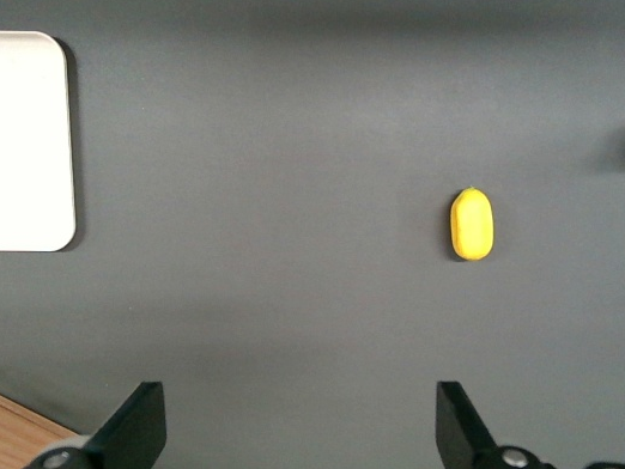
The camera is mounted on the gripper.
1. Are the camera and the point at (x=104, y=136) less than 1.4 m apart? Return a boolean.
True
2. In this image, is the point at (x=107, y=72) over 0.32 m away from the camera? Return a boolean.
True
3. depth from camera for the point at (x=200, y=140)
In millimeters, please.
Approximately 569 mm.
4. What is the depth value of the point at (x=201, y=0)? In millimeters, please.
Approximately 548 mm.
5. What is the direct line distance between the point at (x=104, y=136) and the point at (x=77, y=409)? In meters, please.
Approximately 0.361 m.
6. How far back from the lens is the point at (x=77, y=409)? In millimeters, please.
Approximately 617 mm.
